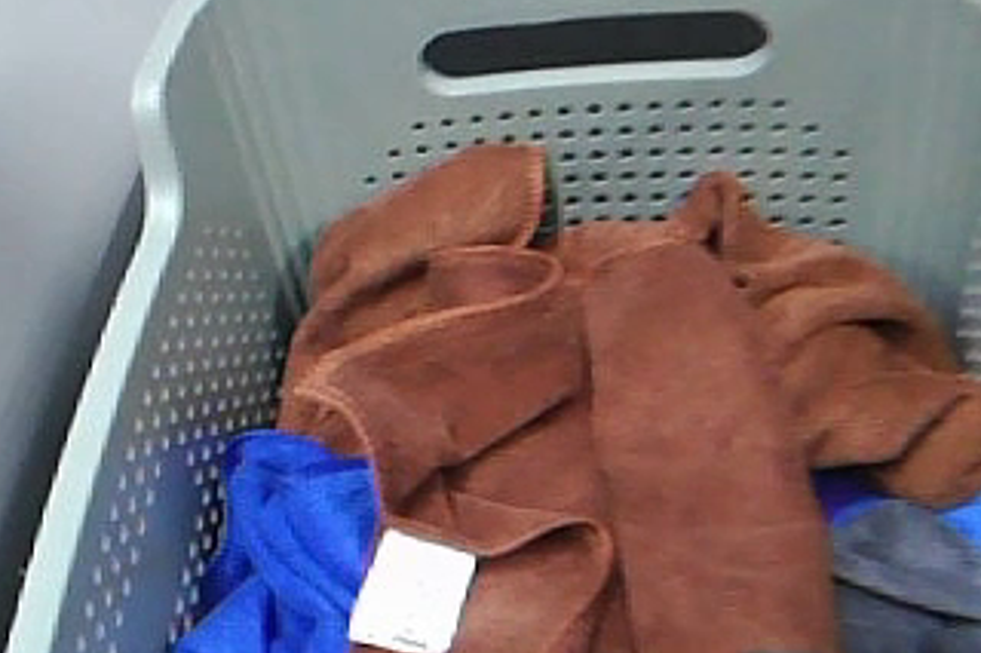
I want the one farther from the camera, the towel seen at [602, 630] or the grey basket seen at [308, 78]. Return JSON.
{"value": "grey basket"}

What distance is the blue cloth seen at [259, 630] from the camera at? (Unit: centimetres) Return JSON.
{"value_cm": 45.0}

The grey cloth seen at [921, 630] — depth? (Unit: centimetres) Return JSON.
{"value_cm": 42.8}

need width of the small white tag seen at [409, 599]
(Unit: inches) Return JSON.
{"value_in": 1.1}

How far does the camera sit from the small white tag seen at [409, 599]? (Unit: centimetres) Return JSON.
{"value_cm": 40.5}

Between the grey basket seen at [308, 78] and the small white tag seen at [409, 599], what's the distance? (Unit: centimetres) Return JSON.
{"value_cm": 20.2}

